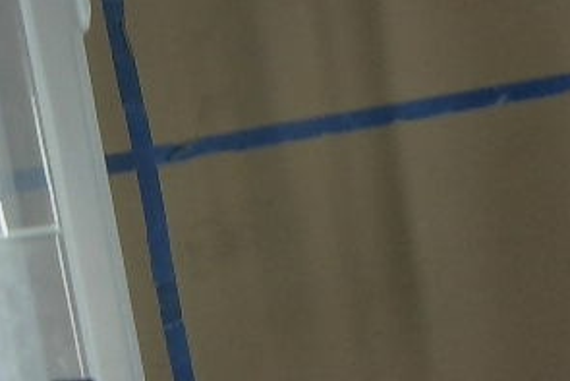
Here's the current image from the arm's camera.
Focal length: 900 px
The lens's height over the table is 0.421 metres.
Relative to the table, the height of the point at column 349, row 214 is 0.000 metres.
